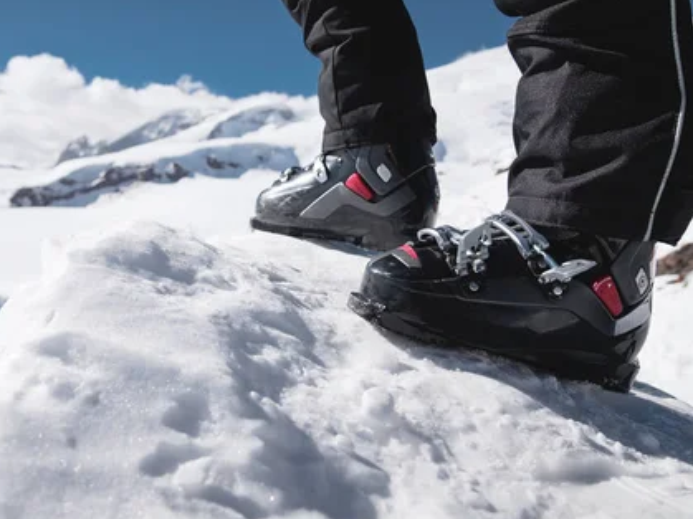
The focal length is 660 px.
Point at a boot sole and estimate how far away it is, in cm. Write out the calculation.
Location: (540, 362)
Endpoints: (348, 306), (632, 385)
Apparent size = sqrt((632 - 348)**2 + (385 - 306)**2) = 295 px
Physical size ~ 30.7 cm
Depth = focal length * physical size / apparent size = 660 * 30.7 / 295 = 68.7 cm
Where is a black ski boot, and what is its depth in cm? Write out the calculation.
Location: (518, 298)
Endpoints: (366, 275), (650, 311)
Apparent size = sqrt((650 - 366)**2 + (311 - 275)**2) = 286 px
Physical size ~ 29.8 cm
Depth = focal length * physical size / apparent size = 660 * 29.8 / 286 = 68.8 cm
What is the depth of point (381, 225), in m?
0.743
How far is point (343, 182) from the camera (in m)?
0.741
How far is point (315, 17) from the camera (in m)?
0.744
